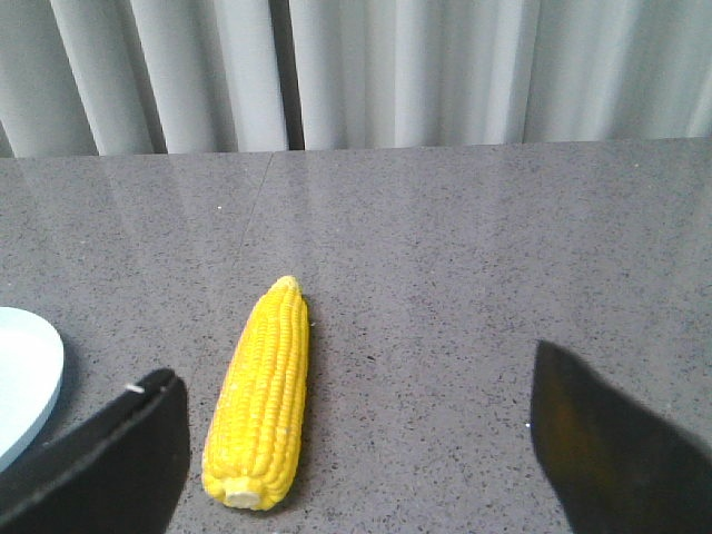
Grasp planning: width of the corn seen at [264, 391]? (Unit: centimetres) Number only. 5.0
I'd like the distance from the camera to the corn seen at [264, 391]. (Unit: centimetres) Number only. 30.9
